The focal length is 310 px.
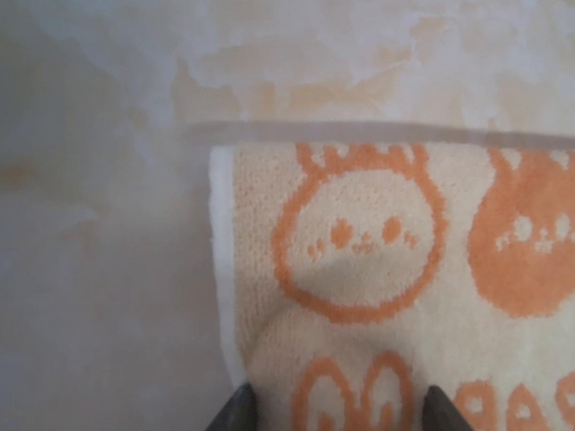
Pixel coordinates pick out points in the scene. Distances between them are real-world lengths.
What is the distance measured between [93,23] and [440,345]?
143 mm

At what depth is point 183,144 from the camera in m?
0.11

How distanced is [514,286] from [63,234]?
14.0cm

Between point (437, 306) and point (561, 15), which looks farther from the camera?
point (561, 15)

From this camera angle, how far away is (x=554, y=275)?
0.293ft

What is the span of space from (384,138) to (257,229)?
5.4 centimetres

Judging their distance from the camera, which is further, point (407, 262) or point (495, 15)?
point (495, 15)

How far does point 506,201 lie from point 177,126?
4.19 inches

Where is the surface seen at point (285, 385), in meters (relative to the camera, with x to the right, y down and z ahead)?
(0.000, 0.046, 0.091)

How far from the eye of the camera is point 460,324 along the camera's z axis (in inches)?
3.55

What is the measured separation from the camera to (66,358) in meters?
0.10

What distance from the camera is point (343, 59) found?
0.11 m

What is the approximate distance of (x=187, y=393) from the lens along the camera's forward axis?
0.337ft

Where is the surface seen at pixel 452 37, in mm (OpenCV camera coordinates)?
(62, -62, 111)

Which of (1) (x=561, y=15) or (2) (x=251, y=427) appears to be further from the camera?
(1) (x=561, y=15)

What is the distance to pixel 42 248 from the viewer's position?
0.11 meters

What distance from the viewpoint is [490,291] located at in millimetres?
90

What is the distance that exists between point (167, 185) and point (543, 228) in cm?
12.1

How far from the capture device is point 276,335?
0.09m

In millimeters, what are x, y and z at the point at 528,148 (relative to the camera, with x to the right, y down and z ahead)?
(93, -24, 108)

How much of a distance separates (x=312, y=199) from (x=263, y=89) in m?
0.04
